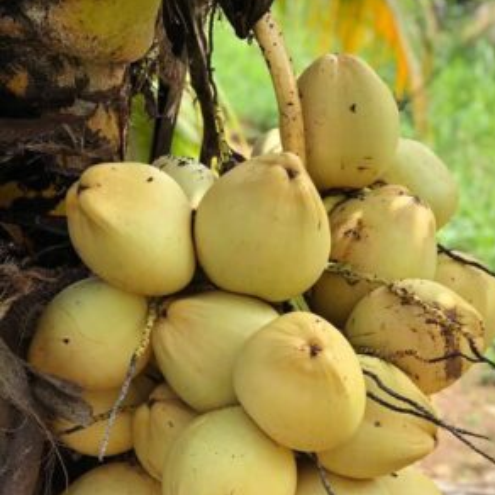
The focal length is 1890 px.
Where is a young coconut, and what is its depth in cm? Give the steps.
Position in the image: (263, 229)
Opposite edges: (260, 297), (268, 155)
Span in pixels = sqrt((268 - 260)**2 + (297 - 155)**2) = 142 px
Actual span ~ 18.6 cm
Depth = focal length * actual span / span in pixels = 1890 * 18.6 / 142 = 247.6 cm
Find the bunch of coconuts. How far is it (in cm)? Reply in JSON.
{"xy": [263, 367], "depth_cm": 239.1}
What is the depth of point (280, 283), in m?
2.496
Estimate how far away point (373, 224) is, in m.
2.644
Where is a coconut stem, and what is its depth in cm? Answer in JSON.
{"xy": [278, 75], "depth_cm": 267.0}
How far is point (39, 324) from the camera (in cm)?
255.2
